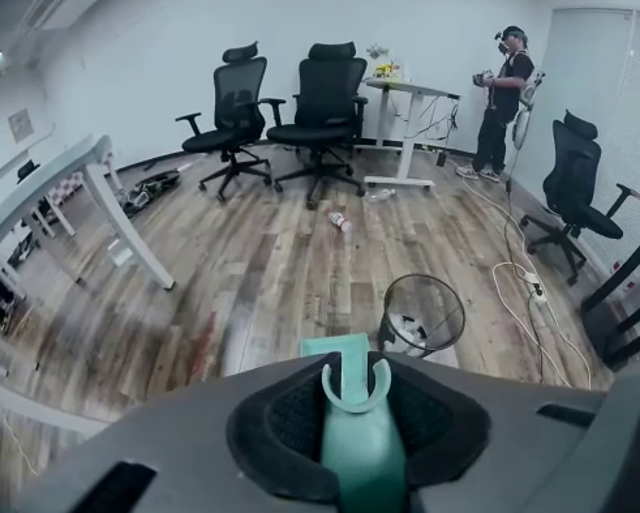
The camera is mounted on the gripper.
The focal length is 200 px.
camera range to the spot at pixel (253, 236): 110.3 cm.
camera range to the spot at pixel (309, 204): 122.5 cm.
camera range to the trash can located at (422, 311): 67.1 cm.
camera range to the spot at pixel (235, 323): 76.1 cm.
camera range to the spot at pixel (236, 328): 74.6 cm.
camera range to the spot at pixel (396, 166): 171.6 cm.
